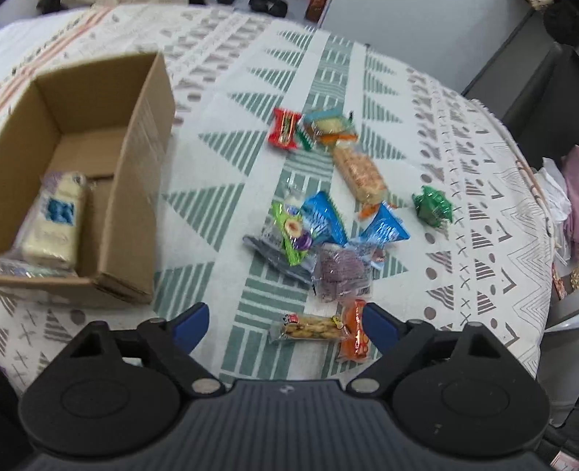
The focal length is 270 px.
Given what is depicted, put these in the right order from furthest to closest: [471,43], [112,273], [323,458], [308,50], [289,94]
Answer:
1. [471,43]
2. [308,50]
3. [289,94]
4. [112,273]
5. [323,458]

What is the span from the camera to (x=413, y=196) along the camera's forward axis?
0.315 m

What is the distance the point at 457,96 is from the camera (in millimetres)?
489

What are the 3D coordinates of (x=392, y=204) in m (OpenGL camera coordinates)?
(0.118, 0.036, -0.297)

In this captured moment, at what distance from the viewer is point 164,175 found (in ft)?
0.810

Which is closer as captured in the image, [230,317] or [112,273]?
[112,273]

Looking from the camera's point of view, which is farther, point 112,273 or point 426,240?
point 426,240

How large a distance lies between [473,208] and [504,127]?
1.215ft

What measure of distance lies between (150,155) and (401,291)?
0.257 metres

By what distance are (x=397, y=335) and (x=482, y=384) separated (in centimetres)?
5.3

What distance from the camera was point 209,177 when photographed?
25.5 centimetres

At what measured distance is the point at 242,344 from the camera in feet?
0.670

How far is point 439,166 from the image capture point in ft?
1.167

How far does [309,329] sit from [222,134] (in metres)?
0.221

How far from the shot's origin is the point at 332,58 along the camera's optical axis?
0.419 metres

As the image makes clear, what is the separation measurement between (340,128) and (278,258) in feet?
0.600

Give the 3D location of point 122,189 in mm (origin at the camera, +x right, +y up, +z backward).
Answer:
(-94, 26, -130)

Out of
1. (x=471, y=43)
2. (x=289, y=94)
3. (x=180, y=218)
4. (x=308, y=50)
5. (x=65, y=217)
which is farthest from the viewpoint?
(x=471, y=43)

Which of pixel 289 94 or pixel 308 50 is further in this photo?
pixel 308 50

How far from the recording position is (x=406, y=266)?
0.268m

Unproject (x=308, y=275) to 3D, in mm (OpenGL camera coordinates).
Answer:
(15, -33, -221)

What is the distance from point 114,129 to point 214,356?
256 millimetres

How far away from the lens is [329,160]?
11.90 inches
